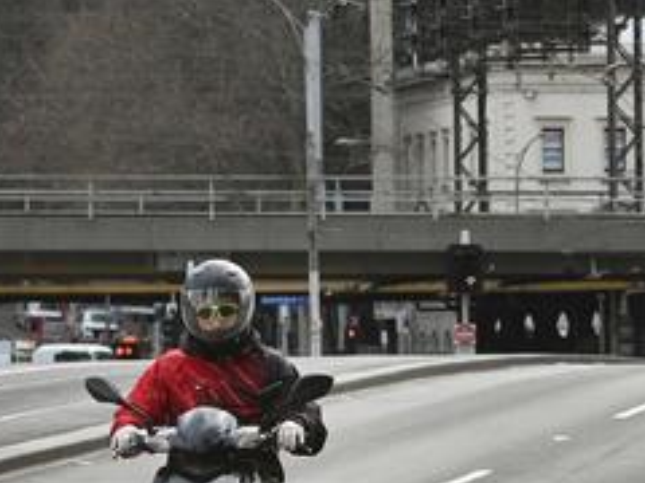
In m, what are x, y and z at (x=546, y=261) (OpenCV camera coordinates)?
(5.21, 0.47, 80.09)

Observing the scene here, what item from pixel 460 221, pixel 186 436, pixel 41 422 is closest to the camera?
pixel 186 436

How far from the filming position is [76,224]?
250ft

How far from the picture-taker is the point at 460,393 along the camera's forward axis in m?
34.8

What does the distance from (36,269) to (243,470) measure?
6603 cm

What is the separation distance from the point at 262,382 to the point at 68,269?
6600 centimetres

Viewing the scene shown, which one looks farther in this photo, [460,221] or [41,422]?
[460,221]

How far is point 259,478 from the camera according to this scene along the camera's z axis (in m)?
12.5

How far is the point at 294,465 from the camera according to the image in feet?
81.2

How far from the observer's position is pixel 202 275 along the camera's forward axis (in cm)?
1270

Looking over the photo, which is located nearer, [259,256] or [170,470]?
[170,470]

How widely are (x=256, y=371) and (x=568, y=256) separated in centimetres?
6743

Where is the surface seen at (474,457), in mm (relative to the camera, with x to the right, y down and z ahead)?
(1134, 1617, 25776)

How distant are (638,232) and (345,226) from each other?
23.0 ft

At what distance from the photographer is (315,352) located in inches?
2593

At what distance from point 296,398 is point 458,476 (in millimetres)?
11547

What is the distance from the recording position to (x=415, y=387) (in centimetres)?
3593

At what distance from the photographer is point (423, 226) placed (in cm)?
7818

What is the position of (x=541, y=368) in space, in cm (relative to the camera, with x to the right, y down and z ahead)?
(265, 154, 4174)

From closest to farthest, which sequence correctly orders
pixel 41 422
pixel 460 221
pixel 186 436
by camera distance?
pixel 186 436 → pixel 41 422 → pixel 460 221

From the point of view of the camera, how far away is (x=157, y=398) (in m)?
12.8

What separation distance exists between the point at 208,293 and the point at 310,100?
60.5 meters

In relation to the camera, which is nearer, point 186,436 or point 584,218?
point 186,436
